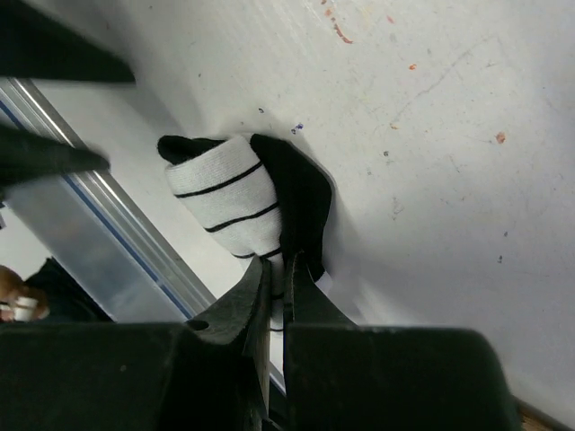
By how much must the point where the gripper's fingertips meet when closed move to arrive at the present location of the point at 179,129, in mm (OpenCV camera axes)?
(-50, -58, 18)

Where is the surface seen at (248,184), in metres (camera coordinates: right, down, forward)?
(-0.015, -0.010, 0.118)

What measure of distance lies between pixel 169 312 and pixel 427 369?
0.384 m

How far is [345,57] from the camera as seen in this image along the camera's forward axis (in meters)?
0.098

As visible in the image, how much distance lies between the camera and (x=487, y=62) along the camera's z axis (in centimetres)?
7.9

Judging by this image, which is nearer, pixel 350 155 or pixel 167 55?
pixel 350 155

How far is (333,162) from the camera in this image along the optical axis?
123 mm

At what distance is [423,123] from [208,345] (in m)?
0.080

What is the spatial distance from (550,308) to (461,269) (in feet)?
0.087

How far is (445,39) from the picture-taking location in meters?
0.081

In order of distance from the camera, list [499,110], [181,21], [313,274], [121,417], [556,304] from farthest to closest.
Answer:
[313,274]
[181,21]
[556,304]
[499,110]
[121,417]

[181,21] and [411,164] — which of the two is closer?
[411,164]

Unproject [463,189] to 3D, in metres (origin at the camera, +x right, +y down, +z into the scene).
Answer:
(0.048, -0.007, 0.100)

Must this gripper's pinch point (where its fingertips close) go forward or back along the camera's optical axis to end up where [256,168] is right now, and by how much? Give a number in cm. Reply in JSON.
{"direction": "back", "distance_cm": 2.9}

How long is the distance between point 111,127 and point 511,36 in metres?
0.206

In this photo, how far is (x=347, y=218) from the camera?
0.135 m

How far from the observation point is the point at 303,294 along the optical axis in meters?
0.095

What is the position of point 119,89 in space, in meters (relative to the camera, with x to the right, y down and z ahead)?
(-0.089, -0.063, 0.179)

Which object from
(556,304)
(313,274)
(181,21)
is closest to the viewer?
(556,304)

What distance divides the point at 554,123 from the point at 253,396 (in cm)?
8.7

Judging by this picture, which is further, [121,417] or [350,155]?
[350,155]

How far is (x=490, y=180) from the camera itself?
0.308 ft

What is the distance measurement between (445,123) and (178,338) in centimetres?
8.5

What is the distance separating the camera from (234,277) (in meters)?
0.230

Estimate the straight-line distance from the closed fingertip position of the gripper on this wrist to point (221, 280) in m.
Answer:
0.112

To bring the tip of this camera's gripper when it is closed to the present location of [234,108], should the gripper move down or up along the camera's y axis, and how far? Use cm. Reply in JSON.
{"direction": "up", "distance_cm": 5.9}

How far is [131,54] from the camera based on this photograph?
0.509 feet
